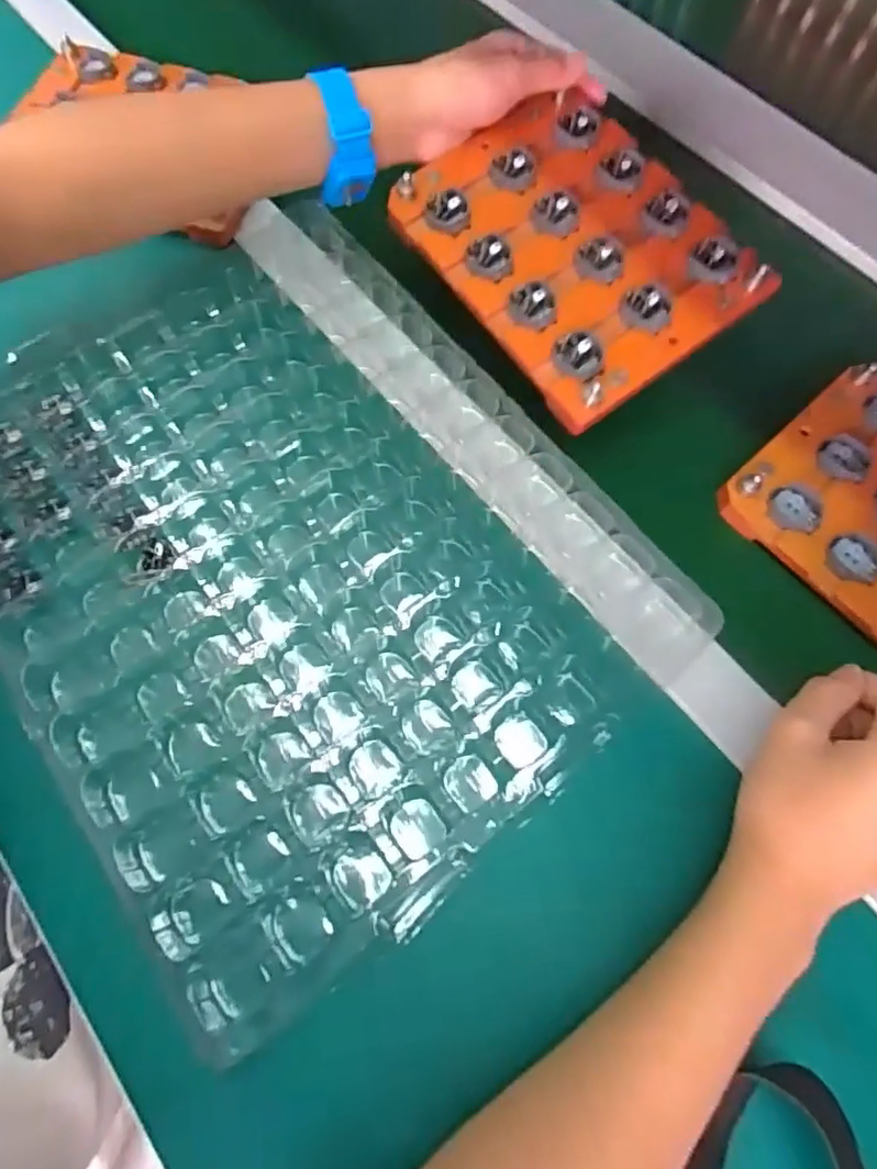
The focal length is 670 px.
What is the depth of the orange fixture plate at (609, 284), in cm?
39.8
